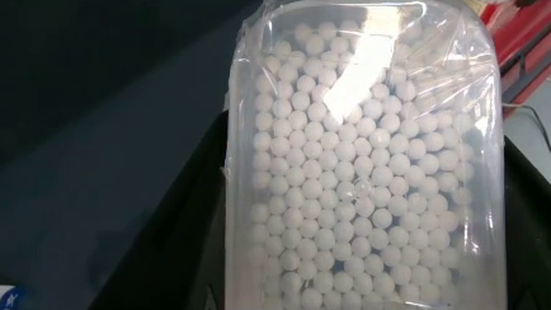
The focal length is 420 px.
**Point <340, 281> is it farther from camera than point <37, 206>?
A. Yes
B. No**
B.

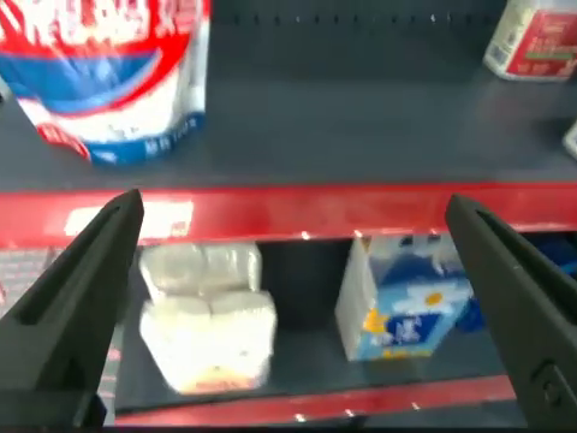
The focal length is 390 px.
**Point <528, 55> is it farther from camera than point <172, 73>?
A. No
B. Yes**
B.

